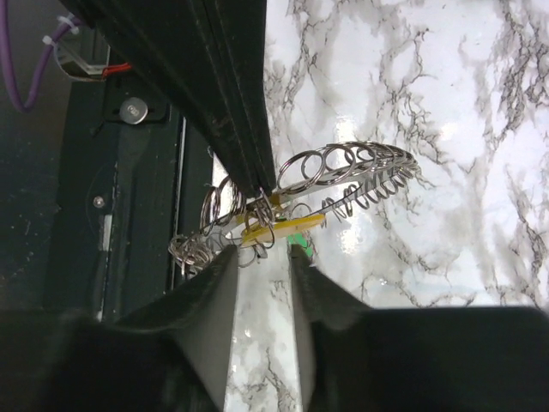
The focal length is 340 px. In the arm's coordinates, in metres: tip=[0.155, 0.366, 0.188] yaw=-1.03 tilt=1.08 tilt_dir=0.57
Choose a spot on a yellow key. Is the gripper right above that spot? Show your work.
Yellow key: pixel (263, 232)
Where the gripper would land: (279, 266)
Error right in the picture ≈ 0.000 m
Error up in the picture ≈ 0.008 m
Picture right, in the arm's axes = (cos(yaw), sin(yaw)) = (cos(-1.03), sin(-1.03)) = (0.515, -0.857)
Picture up, in the arm's axes = (-sin(yaw), cos(yaw)) = (0.857, 0.515)
Move = error right × picture right + error up × picture up = 0.000 × (0.515, -0.857) + 0.008 × (0.857, 0.515) = (0.007, 0.004) m
Target = tip + move = (0.155, 0.366) + (0.007, 0.004) = (0.162, 0.370) m
Length of the move = √(0.007² + 0.004²) = 0.008 m
Lined up (within 0.02 m)? 0.008 < 0.02, so yes
